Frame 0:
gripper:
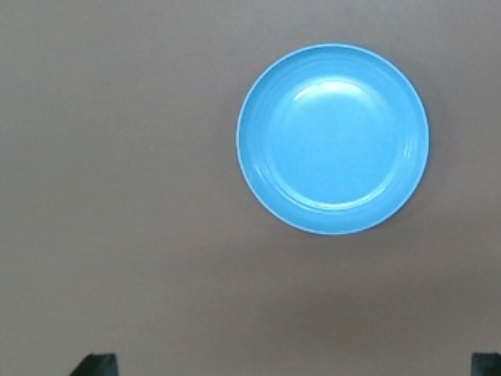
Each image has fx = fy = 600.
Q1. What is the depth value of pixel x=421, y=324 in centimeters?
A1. 64.5 cm from the camera.

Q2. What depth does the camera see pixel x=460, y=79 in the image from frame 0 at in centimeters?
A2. It's about 59.3 cm away.

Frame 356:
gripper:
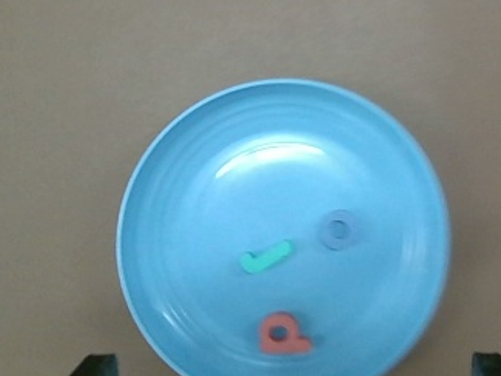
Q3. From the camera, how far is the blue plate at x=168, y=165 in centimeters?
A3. The blue plate at x=168, y=165 sits about 37.4 cm away.

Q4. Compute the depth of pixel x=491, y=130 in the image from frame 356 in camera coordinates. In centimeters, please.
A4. Roughly 37.2 cm.

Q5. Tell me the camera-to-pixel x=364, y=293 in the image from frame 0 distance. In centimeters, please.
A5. It's about 65.0 cm away.

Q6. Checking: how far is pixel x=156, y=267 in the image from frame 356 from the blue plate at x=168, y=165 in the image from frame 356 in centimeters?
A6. Best guess: 6.2 cm.

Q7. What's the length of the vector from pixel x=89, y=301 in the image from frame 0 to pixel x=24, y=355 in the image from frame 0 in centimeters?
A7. Approximately 10.3 cm.

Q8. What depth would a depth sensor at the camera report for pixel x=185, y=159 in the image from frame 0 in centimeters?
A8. 65.9 cm.

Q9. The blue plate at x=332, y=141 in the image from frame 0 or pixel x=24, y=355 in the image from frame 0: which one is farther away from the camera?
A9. Pixel x=24, y=355 in the image from frame 0 is more distant.

